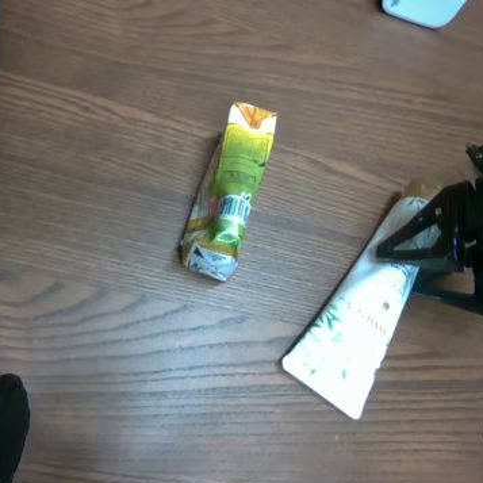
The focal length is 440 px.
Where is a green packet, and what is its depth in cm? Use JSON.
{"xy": [214, 234], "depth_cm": 31.2}
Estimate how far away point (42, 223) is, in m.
0.332
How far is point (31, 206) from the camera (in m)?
0.334
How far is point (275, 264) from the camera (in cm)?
37.3
